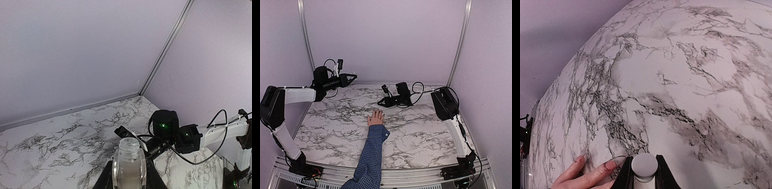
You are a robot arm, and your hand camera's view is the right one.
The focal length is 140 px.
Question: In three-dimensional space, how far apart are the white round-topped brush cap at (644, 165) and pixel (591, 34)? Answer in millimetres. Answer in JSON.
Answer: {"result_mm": 581}

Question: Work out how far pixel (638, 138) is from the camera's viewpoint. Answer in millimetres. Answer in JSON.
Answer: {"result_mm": 144}

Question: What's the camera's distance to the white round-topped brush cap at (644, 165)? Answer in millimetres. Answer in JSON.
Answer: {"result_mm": 74}

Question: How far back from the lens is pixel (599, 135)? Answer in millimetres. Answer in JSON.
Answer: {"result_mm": 180}

